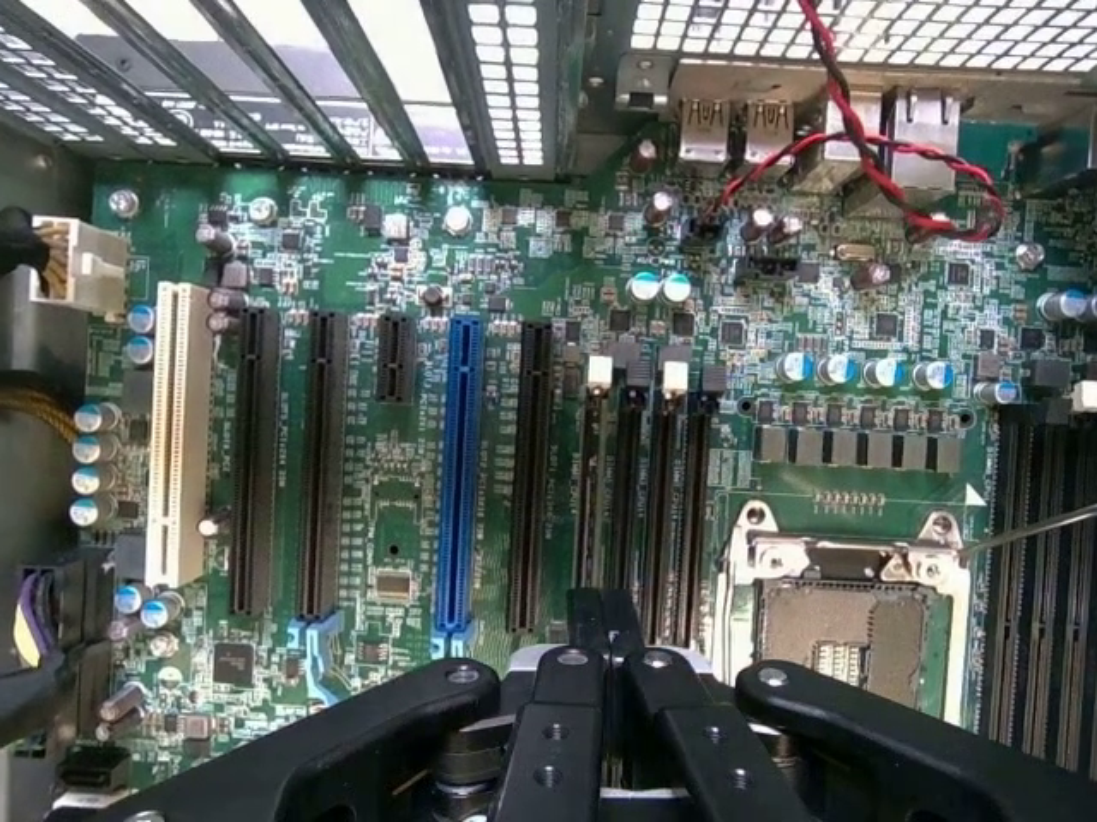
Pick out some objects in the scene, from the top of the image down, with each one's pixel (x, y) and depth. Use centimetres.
thin metal rod: [264, 67]; 14.1 cm
thin metal rod: [192, 83]; 15.0 cm
silver cylindrical capacitor: [760, 221]; 18.9 cm
silver cylindrical capacitor: [215, 240]; 19.2 cm
silver cylindrical capacitor: [1070, 303]; 19.3 cm
black RAM slot: [396, 355]; 19.3 cm
black PCIe slot: [328, 363]; 19.4 cm
silver cylindrical capacitor: [881, 372]; 19.3 cm
silver cylindrical capacitor: [929, 375]; 19.3 cm
silver cylindrical capacitor: [996, 393]; 19.3 cm
black PCIe slot: [535, 394]; 19.4 cm
blue PCIe slot: [463, 396]; 19.5 cm
silver cylindrical capacitor: [91, 416]; 19.4 cm
white PCI slot: [180, 422]; 18.8 cm
silver cylindrical capacitor: [100, 447]; 19.5 cm
black PCIe slot: [254, 456]; 19.8 cm
thin metal rod: [1060, 521]; 16.2 cm
black PCIe slot: [659, 559]; 19.9 cm
silver cylindrical capacitor: [167, 607]; 19.7 cm
silver cylindrical capacitor: [131, 696]; 20.0 cm

